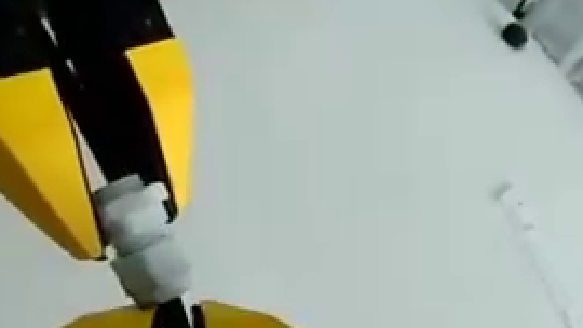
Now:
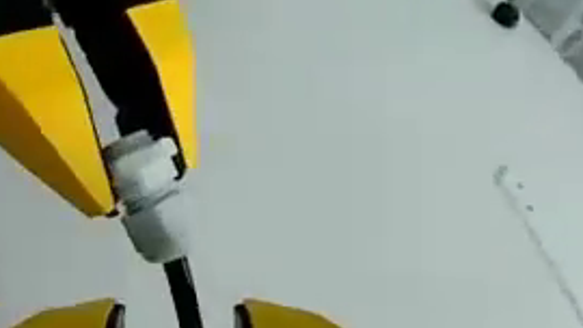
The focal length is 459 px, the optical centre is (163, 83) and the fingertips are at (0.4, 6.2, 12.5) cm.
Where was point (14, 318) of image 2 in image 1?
[53, 325]
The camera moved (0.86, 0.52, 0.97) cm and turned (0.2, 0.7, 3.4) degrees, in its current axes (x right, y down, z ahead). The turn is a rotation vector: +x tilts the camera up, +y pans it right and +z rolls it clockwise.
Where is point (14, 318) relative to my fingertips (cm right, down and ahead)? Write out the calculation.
Match in image 1: (53, 325)
Lens distortion: too large to triangulate
Depth ≈ 24.9 cm
Right of the camera ≈ -9.4 cm
Down from the camera ≈ 14.7 cm
Offset = (right, down, depth) − fingertips = (-9.4, 14.7, 24.9) − (0.4, 6.2, 12.5) = (-9.8, 8.5, 12.4) cm
Between the fingers? no
